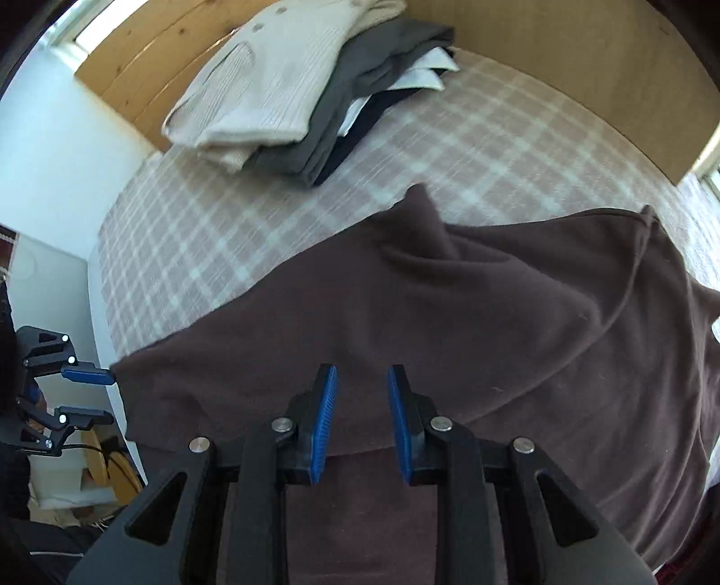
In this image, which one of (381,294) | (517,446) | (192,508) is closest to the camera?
(192,508)

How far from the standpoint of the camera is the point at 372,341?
0.174 meters

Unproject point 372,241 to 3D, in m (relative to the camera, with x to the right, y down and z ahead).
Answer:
(0.007, -0.042, 0.191)

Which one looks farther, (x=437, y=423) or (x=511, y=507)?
(x=437, y=423)

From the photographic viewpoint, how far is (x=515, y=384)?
14.1 cm

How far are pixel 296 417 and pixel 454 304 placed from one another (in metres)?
0.118

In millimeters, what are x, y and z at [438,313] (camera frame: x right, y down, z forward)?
(47, 7, 169)

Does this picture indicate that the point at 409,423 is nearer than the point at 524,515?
No

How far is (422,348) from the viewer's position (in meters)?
0.167

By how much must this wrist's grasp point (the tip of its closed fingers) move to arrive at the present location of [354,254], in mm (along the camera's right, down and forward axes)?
(-7, -70, 63)

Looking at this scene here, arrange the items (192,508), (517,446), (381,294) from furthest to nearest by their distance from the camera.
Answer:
(381,294)
(517,446)
(192,508)

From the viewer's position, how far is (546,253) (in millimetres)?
158

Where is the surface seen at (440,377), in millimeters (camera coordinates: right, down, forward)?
(46, 45, 157)

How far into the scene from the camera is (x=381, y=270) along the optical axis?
7.29 inches

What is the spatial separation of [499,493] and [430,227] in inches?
6.08

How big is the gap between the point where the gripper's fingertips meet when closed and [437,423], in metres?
0.055

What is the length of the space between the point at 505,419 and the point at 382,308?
4.21 inches

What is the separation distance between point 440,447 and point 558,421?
0.399 ft

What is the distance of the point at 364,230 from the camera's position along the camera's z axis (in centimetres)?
19.4

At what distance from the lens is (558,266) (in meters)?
0.154

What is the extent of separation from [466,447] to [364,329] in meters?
0.116

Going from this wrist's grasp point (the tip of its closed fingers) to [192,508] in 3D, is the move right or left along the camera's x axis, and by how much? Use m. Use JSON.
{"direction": "left", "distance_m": 0.042}

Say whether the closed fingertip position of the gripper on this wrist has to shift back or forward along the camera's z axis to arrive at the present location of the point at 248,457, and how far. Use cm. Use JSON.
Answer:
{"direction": "back", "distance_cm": 6.6}

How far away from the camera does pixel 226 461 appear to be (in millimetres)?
66

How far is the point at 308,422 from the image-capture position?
81 mm

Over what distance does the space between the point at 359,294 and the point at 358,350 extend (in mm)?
37

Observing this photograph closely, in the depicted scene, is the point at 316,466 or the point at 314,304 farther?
the point at 314,304
